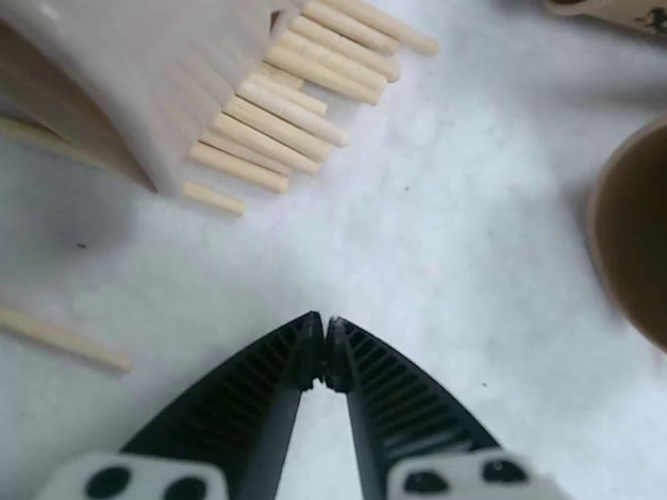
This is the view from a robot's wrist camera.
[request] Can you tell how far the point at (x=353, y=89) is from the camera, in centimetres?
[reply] That's 15.8 centimetres.
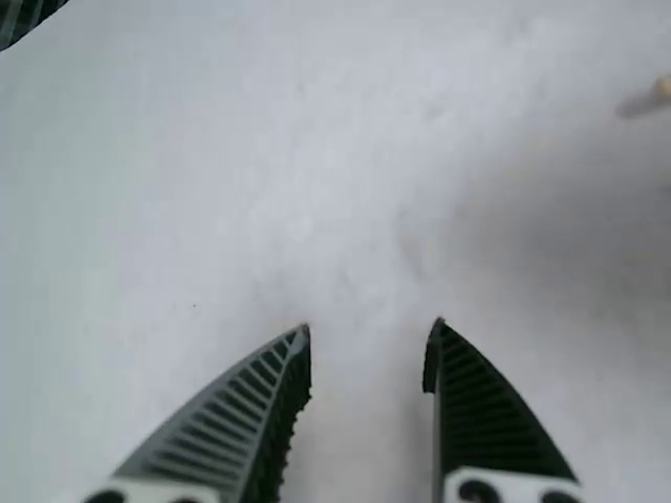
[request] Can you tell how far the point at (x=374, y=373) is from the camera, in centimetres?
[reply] That's 15.2 centimetres.
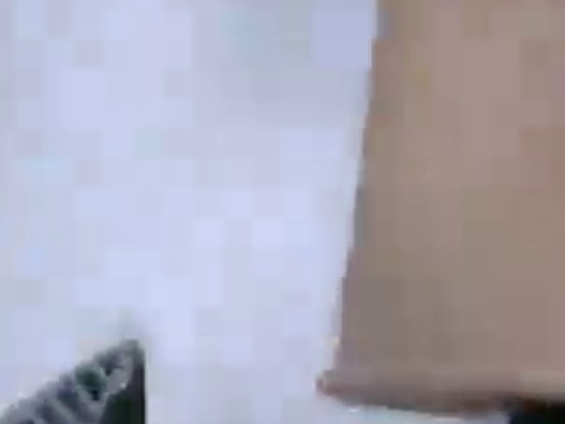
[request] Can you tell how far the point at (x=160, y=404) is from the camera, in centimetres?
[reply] That's 23.5 centimetres.
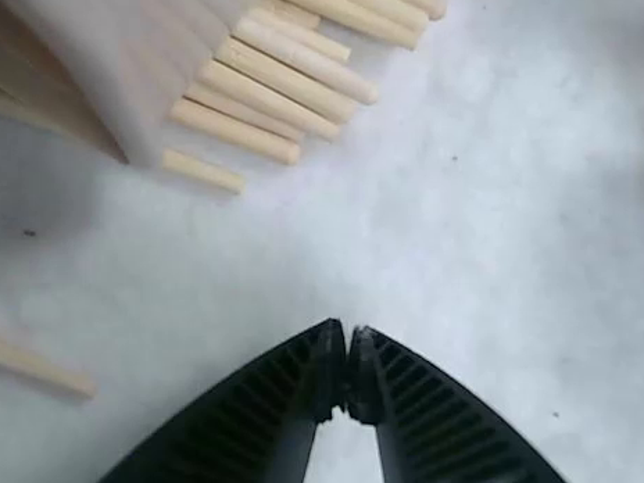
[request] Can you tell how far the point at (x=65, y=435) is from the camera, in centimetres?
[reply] That's 14.8 centimetres.
